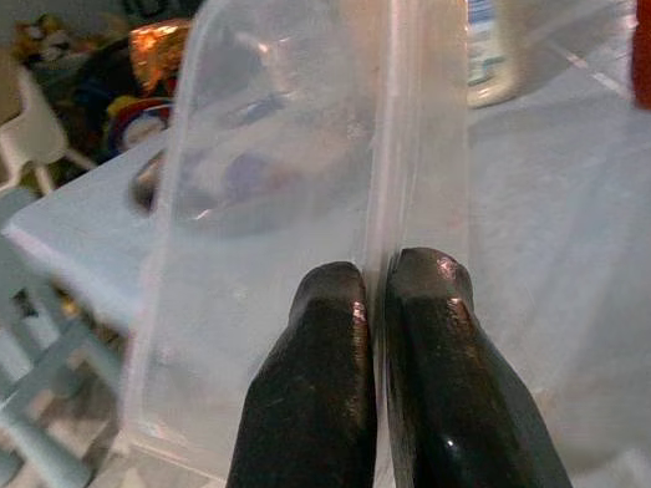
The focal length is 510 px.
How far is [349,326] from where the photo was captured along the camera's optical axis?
0.224ft

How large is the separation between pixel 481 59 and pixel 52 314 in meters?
1.049

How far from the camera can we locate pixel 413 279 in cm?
8.1

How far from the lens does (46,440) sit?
102.3cm

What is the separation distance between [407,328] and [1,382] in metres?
1.129

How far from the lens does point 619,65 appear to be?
289 mm

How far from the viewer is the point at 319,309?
7.1 centimetres

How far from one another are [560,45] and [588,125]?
0.341 feet

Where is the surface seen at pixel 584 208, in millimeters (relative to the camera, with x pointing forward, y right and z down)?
(203, 105, -14)

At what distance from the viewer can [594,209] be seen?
200 mm

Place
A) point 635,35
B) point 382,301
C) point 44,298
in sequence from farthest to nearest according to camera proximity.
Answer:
point 44,298, point 635,35, point 382,301

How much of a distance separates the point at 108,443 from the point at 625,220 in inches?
48.65

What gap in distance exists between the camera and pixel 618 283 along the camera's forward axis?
0.550 feet

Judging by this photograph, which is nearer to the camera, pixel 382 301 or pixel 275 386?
pixel 275 386

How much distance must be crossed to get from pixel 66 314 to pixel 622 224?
3.758ft

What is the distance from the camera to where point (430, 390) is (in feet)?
0.203

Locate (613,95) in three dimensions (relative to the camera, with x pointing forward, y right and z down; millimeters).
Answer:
(265, 153, -79)

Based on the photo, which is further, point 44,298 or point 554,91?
point 44,298

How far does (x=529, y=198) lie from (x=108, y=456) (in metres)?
1.185

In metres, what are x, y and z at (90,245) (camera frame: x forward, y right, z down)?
(0.319, -0.149, 0.001)

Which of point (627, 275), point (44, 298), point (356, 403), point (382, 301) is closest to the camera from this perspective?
point (356, 403)

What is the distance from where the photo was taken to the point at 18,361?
3.300 ft
